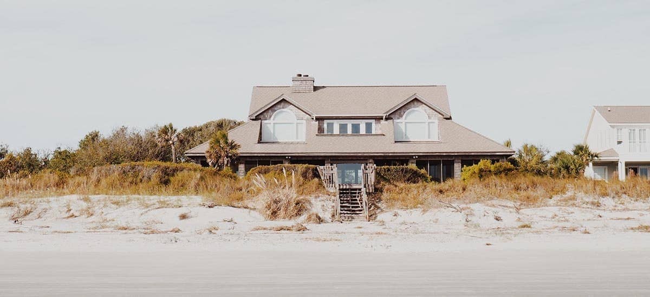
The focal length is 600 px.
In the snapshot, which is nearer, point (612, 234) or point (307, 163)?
point (612, 234)

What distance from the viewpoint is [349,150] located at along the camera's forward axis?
35906 mm

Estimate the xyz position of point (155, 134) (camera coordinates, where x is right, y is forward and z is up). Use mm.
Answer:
(-13231, 46594, 1080)

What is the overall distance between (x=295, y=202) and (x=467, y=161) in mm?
17385

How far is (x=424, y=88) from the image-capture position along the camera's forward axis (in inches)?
1661

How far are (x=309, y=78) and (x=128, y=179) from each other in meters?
18.5

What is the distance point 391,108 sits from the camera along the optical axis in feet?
127

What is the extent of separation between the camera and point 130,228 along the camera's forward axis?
19.0 meters

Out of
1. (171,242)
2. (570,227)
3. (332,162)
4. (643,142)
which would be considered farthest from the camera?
(643,142)

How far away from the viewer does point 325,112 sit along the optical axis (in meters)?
38.9

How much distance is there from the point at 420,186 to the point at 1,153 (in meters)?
31.3

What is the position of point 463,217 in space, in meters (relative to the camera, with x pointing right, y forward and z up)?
(4.90, 21.11, -2.43)

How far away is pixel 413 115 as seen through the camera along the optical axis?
3847 centimetres

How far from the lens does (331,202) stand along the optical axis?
2323 cm

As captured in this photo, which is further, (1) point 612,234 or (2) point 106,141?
(2) point 106,141

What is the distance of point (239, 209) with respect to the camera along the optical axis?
71.4 feet

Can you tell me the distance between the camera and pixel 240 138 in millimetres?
37000

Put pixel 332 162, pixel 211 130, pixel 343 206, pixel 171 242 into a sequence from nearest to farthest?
pixel 171 242
pixel 343 206
pixel 332 162
pixel 211 130

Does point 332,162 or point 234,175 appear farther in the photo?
point 332,162

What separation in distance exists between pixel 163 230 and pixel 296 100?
2230 centimetres

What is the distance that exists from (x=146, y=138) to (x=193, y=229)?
100 ft

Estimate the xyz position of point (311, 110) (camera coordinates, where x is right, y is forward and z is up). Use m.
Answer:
(-0.86, 38.84, 2.45)

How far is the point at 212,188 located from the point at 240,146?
7.56 meters
